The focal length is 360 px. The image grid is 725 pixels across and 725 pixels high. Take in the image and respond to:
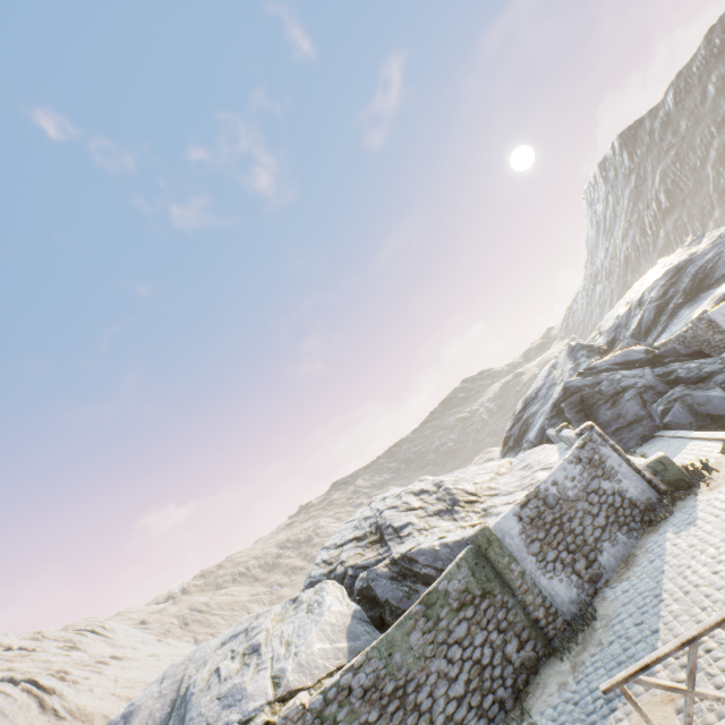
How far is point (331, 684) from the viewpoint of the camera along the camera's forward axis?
336 inches

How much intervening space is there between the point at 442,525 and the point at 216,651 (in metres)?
10.2

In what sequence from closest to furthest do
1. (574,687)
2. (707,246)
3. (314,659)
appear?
(574,687)
(314,659)
(707,246)

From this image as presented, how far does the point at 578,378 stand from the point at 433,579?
16583 mm

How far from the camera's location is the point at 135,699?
42.5 ft

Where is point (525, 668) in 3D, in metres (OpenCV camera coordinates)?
(4.09, 7.71, 9.12)

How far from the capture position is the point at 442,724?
837cm

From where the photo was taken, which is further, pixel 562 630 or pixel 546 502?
pixel 546 502

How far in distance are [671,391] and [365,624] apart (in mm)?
17994

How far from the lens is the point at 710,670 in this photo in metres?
6.02

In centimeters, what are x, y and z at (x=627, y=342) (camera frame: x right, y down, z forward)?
(1970, -148, 2700)

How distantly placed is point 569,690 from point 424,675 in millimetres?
3165

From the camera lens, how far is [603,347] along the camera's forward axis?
30.2 metres

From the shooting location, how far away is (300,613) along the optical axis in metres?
12.8

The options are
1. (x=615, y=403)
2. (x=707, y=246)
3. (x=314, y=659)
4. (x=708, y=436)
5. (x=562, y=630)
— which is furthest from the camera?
(x=707, y=246)

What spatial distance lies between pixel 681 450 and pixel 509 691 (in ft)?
38.9

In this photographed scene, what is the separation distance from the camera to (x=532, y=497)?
37.5 feet

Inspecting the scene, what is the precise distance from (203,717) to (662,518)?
14.3 meters

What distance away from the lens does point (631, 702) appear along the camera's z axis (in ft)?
17.3

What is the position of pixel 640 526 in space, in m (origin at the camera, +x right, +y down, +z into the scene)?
(8.73, 5.14, 11.38)

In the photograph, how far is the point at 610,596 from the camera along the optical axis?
9.68 meters

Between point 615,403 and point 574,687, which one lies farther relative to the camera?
point 615,403

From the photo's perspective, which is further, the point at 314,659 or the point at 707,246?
the point at 707,246
